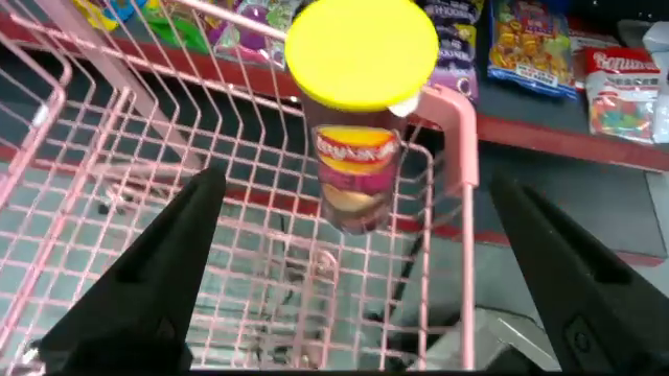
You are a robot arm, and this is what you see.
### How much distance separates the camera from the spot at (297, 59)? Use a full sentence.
The spot at (297, 59) appears at a camera distance of 15.7 cm.

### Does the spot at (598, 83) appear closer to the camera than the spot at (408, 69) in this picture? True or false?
False

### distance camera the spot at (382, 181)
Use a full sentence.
From where the picture was taken, the spot at (382, 181) is about 22.2 cm away.

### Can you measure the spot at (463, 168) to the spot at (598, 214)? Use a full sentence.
The segment joining the spot at (463, 168) and the spot at (598, 214) has a length of 103.1 cm.

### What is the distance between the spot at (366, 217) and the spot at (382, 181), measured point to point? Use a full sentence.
Going straight from the spot at (366, 217) to the spot at (382, 181) covers 6.0 cm.

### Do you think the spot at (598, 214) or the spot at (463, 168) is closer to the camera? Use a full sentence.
For the spot at (598, 214) versus the spot at (463, 168), closer to the camera is the spot at (463, 168).

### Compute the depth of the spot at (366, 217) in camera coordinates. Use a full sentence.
The depth of the spot at (366, 217) is 27.6 cm.

